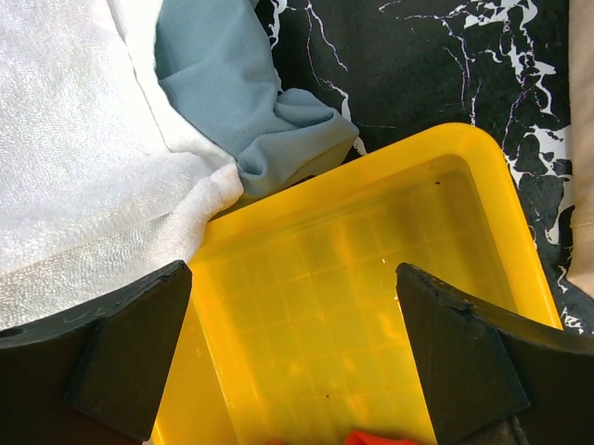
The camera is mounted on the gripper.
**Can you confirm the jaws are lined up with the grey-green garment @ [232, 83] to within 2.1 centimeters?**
no

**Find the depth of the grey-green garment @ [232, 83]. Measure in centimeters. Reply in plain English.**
Roughly 19.4 centimeters from the viewpoint.

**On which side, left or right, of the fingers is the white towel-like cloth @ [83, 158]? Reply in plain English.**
From what I can see, left.

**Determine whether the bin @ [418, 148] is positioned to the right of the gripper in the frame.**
yes

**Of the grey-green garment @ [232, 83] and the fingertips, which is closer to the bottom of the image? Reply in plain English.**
The fingertips are nearer the bottom of the image than the grey-green garment @ [232, 83].

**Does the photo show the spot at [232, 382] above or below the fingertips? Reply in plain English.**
The spot at [232, 382] appears below the fingertips in the photo.

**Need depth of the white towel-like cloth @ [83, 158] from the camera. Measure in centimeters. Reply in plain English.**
Estimated at 21.3 centimeters.

